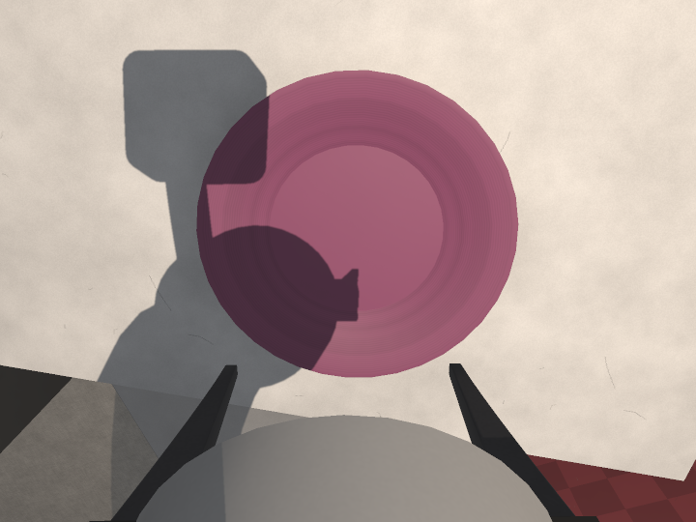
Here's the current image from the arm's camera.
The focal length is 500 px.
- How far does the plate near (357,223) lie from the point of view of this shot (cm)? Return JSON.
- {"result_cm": 29.5}
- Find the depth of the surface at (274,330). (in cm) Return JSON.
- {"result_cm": 30.9}
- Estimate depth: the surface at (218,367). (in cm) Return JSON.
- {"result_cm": 33.7}
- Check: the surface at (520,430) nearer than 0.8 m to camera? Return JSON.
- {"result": true}
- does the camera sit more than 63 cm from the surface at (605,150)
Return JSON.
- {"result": false}
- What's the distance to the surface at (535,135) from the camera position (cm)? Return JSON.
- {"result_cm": 27.8}
